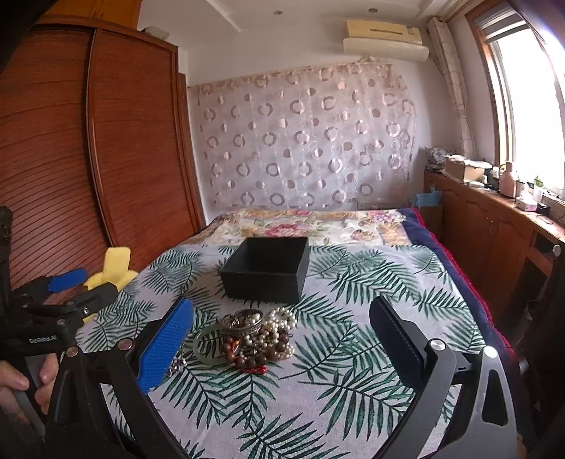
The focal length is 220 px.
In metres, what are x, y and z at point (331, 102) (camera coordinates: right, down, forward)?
(0.481, -1.316, 1.772)

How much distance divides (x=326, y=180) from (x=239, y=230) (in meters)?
1.174

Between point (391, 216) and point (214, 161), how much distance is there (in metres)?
1.881

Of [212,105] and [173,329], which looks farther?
[212,105]

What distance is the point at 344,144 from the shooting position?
1.929 m

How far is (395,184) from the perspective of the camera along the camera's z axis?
1943 mm

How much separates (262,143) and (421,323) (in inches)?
85.20

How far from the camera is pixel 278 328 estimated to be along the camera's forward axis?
264 millimetres

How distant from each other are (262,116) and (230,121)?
0.348 meters

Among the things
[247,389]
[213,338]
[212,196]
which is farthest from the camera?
[212,196]

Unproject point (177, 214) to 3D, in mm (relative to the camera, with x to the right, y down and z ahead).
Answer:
(-678, -153, 1304)

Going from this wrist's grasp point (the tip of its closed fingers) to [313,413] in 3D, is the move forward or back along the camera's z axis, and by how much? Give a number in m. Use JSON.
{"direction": "forward", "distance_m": 0.038}

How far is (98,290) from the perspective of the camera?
12.1 cm

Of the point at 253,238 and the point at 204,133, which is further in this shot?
the point at 204,133

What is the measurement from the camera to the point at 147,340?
0.068 m

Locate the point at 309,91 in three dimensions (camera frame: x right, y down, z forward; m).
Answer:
(0.275, -1.431, 1.766)

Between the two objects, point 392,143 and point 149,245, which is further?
point 392,143

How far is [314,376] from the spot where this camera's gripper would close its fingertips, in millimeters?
151

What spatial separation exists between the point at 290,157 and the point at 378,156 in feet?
2.910

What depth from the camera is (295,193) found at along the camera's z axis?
2238mm

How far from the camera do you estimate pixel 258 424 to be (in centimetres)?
16.0

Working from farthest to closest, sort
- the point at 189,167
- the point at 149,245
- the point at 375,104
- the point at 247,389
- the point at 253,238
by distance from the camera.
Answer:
the point at 375,104, the point at 189,167, the point at 149,245, the point at 253,238, the point at 247,389

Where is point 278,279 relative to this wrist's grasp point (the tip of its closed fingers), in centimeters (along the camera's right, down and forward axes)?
(-0.6, 2.4, 18.5)

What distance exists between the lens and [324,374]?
0.691 feet

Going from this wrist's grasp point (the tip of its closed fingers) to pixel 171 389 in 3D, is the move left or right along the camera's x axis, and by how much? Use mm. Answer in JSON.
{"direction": "left", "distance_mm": 136}

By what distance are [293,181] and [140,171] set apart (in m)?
1.534

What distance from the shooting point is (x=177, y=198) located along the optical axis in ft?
4.257
